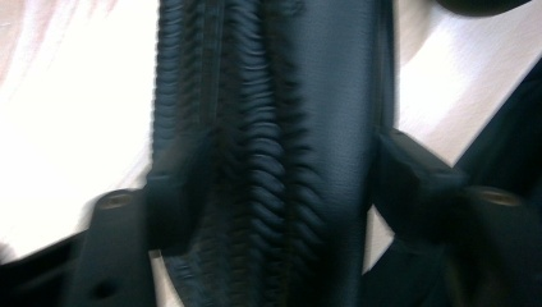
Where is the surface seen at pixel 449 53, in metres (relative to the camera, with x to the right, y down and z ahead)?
(0.102, -0.057, 0.155)

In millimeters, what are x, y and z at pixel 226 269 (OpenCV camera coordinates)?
(-17, 46, 109)

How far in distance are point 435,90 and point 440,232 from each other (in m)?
0.11

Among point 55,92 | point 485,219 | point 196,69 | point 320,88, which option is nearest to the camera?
point 485,219

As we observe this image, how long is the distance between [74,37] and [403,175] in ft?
0.59

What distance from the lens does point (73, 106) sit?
0.16 meters

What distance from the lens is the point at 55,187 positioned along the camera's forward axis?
0.16m

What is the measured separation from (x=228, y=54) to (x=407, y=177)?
2.89 inches

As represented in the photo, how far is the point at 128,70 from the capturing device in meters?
0.16

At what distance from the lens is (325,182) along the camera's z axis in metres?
0.09

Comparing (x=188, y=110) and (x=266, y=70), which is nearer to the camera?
(x=266, y=70)

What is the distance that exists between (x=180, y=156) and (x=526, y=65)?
0.19 meters

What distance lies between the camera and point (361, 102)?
0.293ft

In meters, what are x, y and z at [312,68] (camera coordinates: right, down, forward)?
(0.014, -0.027, 0.088)

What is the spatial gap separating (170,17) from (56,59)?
0.277ft

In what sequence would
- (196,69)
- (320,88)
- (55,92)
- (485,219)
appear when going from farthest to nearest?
(55,92)
(196,69)
(320,88)
(485,219)

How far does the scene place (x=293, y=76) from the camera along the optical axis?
0.09m

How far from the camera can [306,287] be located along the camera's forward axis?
9.5cm

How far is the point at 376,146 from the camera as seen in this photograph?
9.3 cm

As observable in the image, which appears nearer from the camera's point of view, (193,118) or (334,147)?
(334,147)

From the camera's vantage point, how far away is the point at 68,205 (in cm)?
16.2

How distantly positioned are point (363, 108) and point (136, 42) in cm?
13.3

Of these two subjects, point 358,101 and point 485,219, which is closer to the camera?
point 485,219
